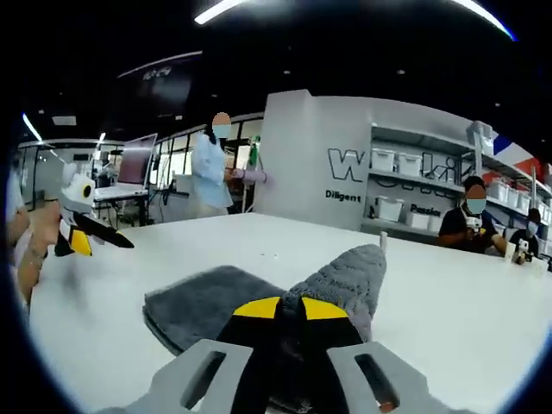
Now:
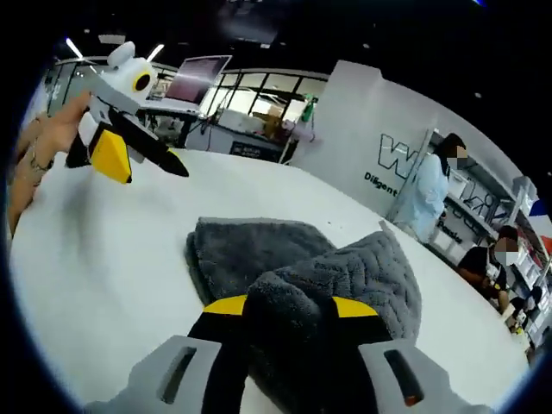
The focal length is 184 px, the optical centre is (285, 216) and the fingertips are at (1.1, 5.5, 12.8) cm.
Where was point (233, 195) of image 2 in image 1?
[175, 256]
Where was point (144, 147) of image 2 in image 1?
[102, 233]
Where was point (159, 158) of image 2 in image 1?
[114, 239]
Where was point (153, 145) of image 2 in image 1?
[107, 231]
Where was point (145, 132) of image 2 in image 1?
[99, 223]
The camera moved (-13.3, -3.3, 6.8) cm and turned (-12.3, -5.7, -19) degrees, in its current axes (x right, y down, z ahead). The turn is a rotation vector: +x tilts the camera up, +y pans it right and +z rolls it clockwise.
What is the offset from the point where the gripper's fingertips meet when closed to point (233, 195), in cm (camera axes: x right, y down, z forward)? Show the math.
Match in image 1: (175, 256)
Lens distortion: too large to triangulate
Depth ≈ 35.0 cm
Right of the camera ≈ -10.4 cm
Down from the camera ≈ -4.1 cm
From the fingertips = (right, down, depth) - fingertips = (-10.4, -4.1, 35.0) - (1.1, 5.5, 12.8) = (-11.5, -9.6, 22.2) cm
Between the fingers? no
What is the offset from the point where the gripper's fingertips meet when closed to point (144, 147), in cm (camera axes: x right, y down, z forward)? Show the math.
Match in image 1: (102, 233)
Lens distortion: too large to triangulate
Depth ≈ 17.1 cm
Right of the camera ≈ -18.3 cm
Down from the camera ≈ -8.9 cm
From the fingertips = (right, down, depth) - fingertips = (-18.3, -8.9, 17.1) - (1.1, 5.5, 12.8) = (-19.4, -14.4, 4.3) cm
Between the fingers? no
